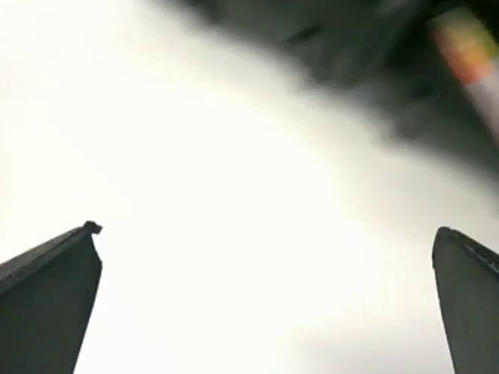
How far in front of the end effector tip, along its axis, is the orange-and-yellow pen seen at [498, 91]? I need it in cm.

About 21.0 centimeters

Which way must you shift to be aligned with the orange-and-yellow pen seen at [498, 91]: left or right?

Right

